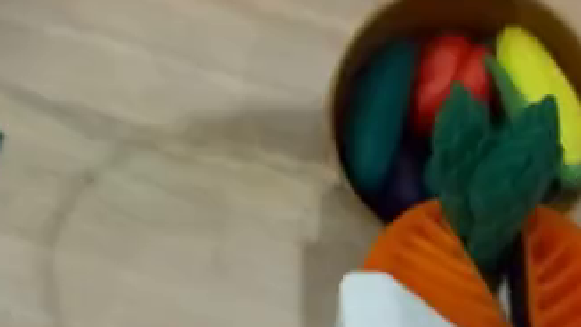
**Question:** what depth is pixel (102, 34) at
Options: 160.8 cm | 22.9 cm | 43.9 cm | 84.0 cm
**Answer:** 43.9 cm

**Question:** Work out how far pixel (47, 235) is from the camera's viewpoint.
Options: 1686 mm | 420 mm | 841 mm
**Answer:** 420 mm

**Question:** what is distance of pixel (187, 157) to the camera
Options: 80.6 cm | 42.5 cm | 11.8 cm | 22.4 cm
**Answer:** 42.5 cm

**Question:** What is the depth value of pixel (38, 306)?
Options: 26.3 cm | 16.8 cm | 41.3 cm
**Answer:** 41.3 cm

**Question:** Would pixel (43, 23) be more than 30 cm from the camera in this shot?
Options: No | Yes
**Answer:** Yes

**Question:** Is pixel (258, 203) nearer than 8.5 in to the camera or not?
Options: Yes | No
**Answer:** No

